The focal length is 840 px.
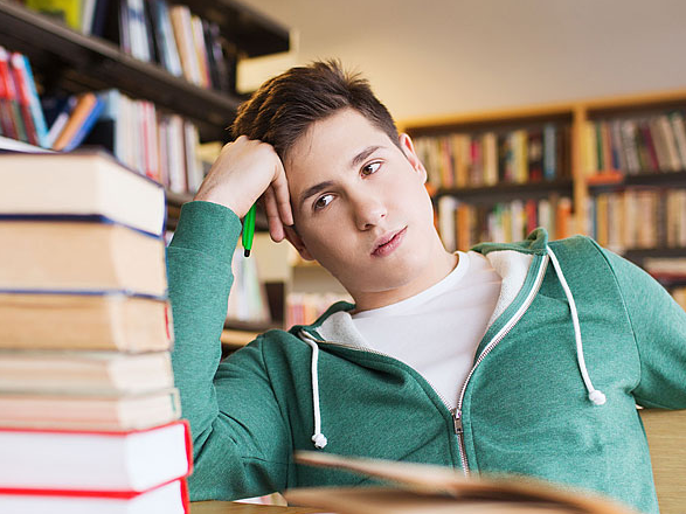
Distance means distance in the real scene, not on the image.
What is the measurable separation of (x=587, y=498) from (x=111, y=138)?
8.00 feet

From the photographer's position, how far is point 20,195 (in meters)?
0.48

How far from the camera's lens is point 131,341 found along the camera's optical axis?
1.63ft

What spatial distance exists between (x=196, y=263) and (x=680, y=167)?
343 cm

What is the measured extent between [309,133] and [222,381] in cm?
40

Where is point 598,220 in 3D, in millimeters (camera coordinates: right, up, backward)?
(1205, 172, -3987)

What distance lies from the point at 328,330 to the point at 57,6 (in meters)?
1.83

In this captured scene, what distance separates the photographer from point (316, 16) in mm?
4835

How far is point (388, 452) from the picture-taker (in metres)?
1.08

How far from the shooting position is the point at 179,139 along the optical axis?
2.99m

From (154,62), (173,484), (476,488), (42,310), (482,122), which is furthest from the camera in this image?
(482,122)

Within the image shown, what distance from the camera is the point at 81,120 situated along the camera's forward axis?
2.56 metres

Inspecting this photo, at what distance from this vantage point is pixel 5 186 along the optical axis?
1.57 ft

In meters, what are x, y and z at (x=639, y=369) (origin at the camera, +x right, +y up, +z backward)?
(0.38, -0.15, -1.09)

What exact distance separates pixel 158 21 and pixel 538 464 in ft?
7.68

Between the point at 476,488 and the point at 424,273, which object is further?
the point at 424,273

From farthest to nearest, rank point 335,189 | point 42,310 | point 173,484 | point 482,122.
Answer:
point 482,122 > point 335,189 > point 173,484 > point 42,310

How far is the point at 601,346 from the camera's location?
43.0 inches

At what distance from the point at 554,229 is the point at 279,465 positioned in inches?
123

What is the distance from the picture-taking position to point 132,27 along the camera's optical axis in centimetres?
276

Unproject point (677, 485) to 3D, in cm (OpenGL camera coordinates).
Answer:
(42, -29, -106)

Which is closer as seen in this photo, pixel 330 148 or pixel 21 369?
pixel 21 369
